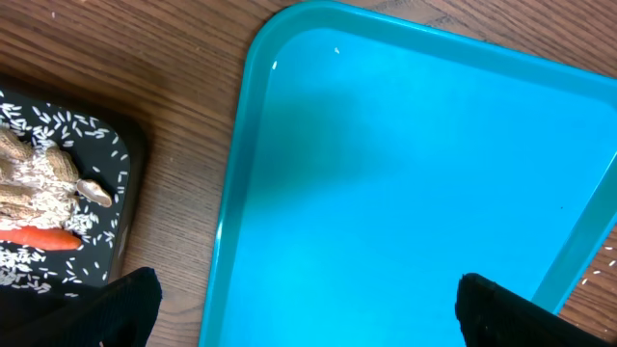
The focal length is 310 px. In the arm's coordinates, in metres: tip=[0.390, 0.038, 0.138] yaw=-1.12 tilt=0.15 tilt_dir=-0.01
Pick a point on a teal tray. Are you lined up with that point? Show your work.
Teal tray: pixel (420, 169)
Where the gripper would land: (295, 159)
Gap right in the picture ≈ 0.095 m
Gap up in the picture ≈ -0.008 m
Picture right, in the arm's axes = (cos(yaw), sin(yaw)) = (cos(-1.12), sin(-1.12)) = (0.436, -0.900)
Picture up, in the arm's axes = (-sin(yaw), cos(yaw)) = (0.900, 0.436)
Move = gap right * picture right + gap up * picture up = 0.095 * (0.436, -0.900) + (-0.008) * (0.900, 0.436) = (0.034, -0.089) m
New position = tip + move = (0.390, 0.038) + (0.034, -0.089) = (0.424, -0.051) m
Distance to move = sqrt(0.034^2 + (-0.089)^2) = 0.095 m
Lined up (within 0.02 m)? 0.095 >= 0.02, so no
